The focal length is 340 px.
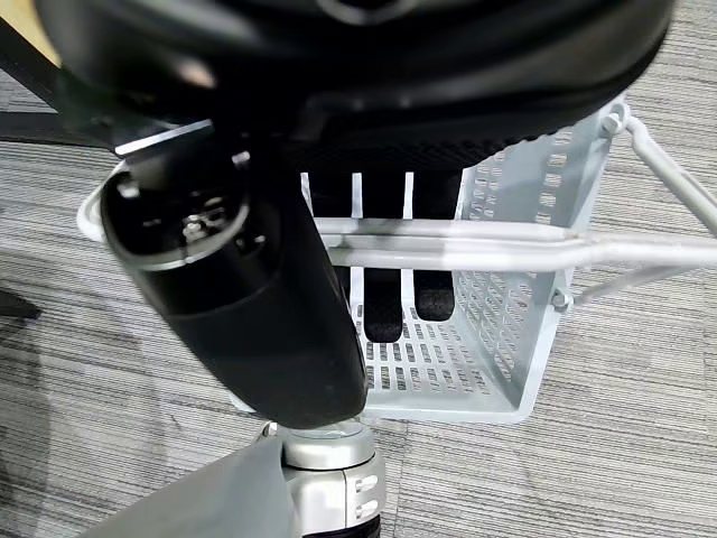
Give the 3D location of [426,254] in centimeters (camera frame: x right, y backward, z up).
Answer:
(1.9, -9.5, 0.7)

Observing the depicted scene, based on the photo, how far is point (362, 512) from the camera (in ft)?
0.793

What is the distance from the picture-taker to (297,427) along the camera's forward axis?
89 mm

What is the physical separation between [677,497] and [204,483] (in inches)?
29.93

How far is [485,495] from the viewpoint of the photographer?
22.99 inches

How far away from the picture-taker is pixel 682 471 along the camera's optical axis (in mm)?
557

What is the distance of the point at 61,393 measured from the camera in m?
0.693

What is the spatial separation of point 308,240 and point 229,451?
2.309 feet

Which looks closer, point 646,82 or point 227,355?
point 227,355

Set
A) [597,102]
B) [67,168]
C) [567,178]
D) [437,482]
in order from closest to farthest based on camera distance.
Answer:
[597,102] → [567,178] → [437,482] → [67,168]

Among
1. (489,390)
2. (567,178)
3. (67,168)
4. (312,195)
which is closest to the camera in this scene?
(312,195)

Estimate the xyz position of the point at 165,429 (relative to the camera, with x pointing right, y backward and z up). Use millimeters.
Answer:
(-374, -659, -291)

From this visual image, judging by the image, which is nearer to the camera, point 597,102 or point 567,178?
point 597,102

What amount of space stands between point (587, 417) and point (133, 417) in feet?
2.781

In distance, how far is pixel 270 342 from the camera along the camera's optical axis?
63mm

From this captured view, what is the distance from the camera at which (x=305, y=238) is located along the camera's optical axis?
0.202ft

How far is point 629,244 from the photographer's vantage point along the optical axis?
0.356 ft

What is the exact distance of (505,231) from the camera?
0.348 feet

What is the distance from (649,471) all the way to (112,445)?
3.199 ft

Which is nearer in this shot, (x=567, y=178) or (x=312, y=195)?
(x=312, y=195)

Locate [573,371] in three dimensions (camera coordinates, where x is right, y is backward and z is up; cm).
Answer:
(38.5, -60.6, -16.4)

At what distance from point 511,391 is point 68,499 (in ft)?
2.790

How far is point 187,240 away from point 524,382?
0.870ft
